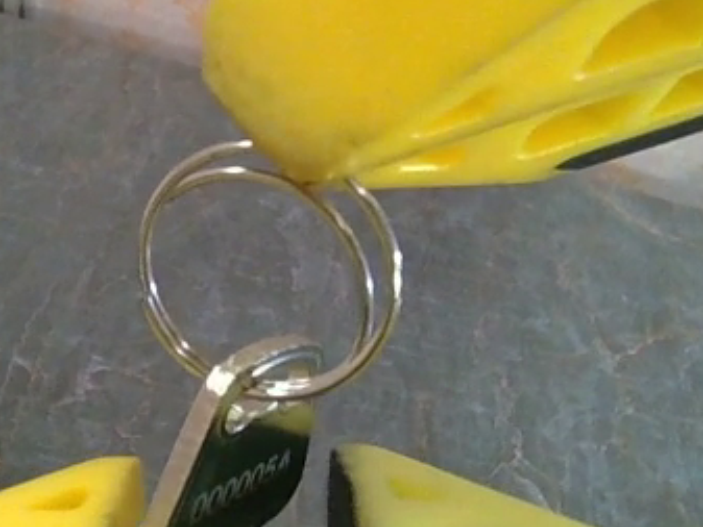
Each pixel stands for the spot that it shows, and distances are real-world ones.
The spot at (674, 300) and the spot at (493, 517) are 16.8 in apart.
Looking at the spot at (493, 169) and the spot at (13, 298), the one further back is the spot at (13, 298).
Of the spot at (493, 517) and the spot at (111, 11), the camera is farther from the spot at (111, 11).
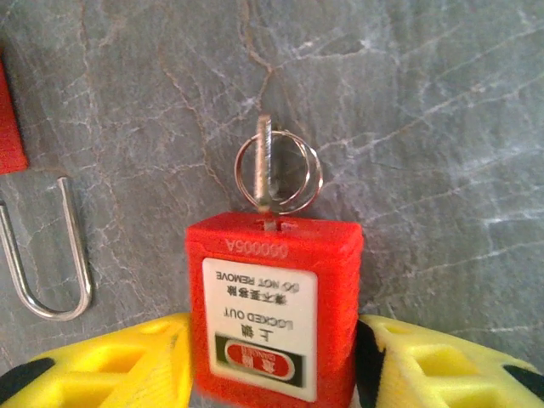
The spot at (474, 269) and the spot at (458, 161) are 1.0 in apart.
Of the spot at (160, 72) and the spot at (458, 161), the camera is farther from the spot at (160, 72).
